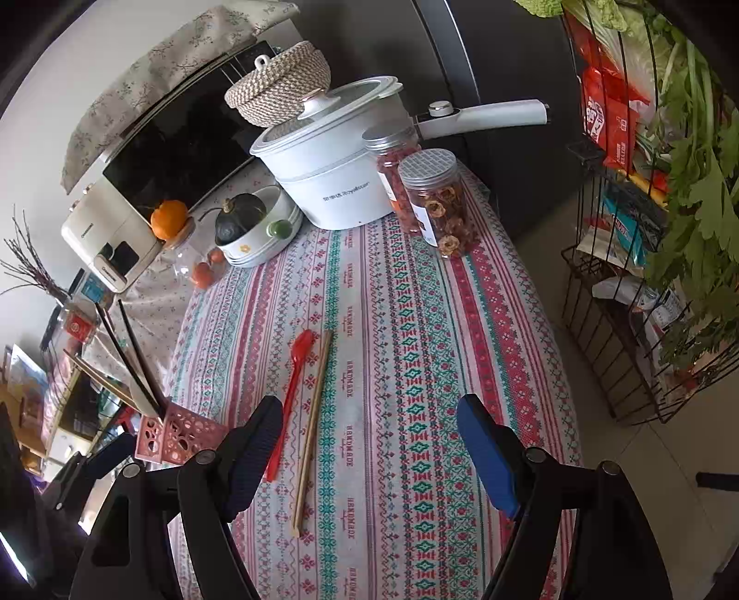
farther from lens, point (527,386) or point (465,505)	point (527,386)
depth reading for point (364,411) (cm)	27
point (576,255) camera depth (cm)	35
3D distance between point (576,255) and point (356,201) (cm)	34
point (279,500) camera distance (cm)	24
